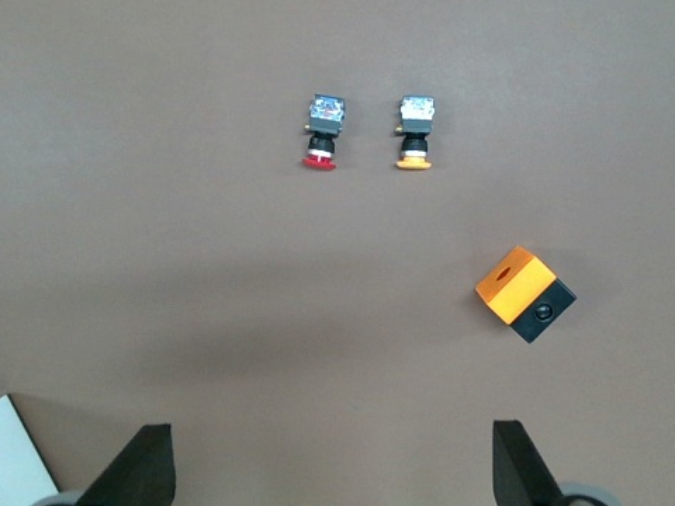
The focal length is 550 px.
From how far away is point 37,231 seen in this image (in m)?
0.665

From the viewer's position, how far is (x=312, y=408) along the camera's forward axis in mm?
679

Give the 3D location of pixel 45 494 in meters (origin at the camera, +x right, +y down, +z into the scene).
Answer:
(-0.359, 0.297, 0.698)

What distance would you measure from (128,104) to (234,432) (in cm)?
41.3

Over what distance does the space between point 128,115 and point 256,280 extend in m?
0.240

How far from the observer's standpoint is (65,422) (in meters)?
0.707

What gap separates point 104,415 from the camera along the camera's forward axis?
2.299ft

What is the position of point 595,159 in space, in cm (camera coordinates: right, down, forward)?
(29.4, -10.7, 59.9)

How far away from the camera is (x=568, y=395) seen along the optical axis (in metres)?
0.651

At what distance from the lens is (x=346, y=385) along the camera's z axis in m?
0.670

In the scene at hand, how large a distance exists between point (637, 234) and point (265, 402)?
1.603 feet

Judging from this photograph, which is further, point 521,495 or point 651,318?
point 651,318

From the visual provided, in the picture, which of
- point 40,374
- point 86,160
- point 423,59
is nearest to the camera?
point 423,59

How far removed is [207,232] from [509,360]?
0.392 metres

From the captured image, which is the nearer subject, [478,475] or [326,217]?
[326,217]

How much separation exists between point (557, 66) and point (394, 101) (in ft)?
0.610

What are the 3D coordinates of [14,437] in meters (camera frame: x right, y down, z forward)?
(-0.388, 0.223, 0.683)

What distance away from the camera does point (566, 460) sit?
0.667 m

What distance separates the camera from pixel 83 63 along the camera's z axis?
2.051 feet

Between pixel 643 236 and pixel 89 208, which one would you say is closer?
pixel 643 236

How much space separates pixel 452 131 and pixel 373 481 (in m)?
0.442

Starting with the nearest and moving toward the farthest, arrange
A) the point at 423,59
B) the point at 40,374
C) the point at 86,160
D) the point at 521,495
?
the point at 521,495, the point at 423,59, the point at 86,160, the point at 40,374

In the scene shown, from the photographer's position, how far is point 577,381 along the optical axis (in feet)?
2.123
